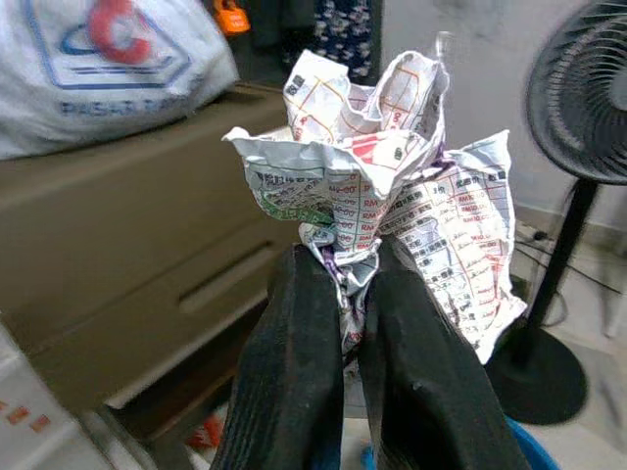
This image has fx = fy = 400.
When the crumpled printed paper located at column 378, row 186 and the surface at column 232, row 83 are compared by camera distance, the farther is the surface at column 232, row 83.
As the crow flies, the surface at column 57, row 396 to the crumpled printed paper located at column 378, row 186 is 14.4 inches.
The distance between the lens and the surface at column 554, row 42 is 21.1 inches.
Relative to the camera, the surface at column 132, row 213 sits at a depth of 13.7 inches.
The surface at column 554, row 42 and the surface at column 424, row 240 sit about 23.1 inches from each other.
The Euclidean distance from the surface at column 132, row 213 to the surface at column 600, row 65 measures 23.8 inches.
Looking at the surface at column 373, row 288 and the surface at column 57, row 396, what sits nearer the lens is the surface at column 373, row 288.
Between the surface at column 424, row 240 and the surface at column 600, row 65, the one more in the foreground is the surface at column 424, row 240.
